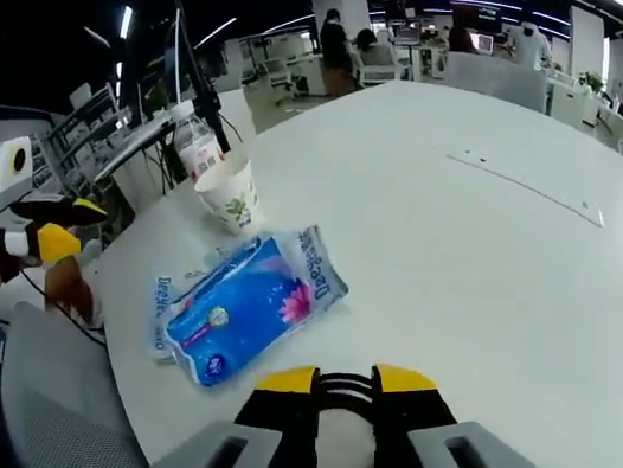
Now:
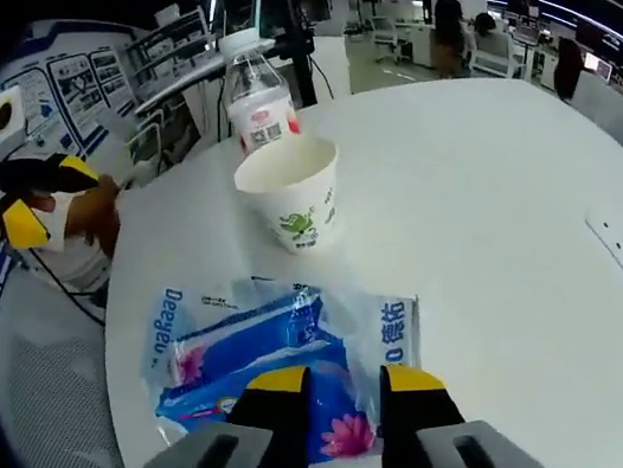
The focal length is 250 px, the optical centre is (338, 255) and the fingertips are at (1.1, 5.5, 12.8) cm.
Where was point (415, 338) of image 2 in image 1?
[321, 247]
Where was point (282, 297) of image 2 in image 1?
[237, 250]
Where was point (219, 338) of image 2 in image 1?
[202, 285]
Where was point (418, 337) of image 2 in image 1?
[323, 246]
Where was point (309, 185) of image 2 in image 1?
[239, 178]
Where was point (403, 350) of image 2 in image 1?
[315, 250]
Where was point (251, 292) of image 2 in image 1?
[217, 258]
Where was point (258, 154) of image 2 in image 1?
[205, 173]
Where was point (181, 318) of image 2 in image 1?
[172, 292]
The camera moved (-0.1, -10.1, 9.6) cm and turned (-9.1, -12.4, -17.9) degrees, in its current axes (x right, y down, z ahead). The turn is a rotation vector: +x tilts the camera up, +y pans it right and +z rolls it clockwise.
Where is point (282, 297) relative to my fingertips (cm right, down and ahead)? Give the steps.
Match in image 1: (237, 250)
Lens distortion: small
With the camera's turn undone = (237, 250) rotated by (9.1, 12.4, 17.9) degrees = (305, 190)
Parallax in y = 190 − 297 = -107 px
Pixels from centre = 190 − 255 = -65 px
Depth = (focal length × move down − pixels from centre × move ahead) ÷ parallax = (250 × (-10.1) − (-65) × 9.6) ÷ (-107) = (-2525 − (-624)) ÷ (-107) = -1901 ÷ (-107) = 17.8 cm
Right of the camera ≈ -4.1 cm
Down from the camera ≈ 3.1 cm
From the fingertips = (right, down, depth) − fingertips = (-4.1, 3.1, 17.8) − (1.1, 5.5, 12.8) = (-5.2, -2.4, 5.0) cm
Between the fingers? no
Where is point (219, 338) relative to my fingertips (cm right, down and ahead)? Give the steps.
Match in image 1: (202, 285)
Lens distortion: too large to triangulate
Depth ≈ 15.3 cm
Right of the camera ≈ -8.3 cm
Down from the camera ≈ 5.8 cm
From the fingertips = (right, down, depth) − fingertips = (-8.3, 5.8, 15.3) − (1.1, 5.5, 12.8) = (-9.4, 0.3, 2.5) cm
Between the fingers? no
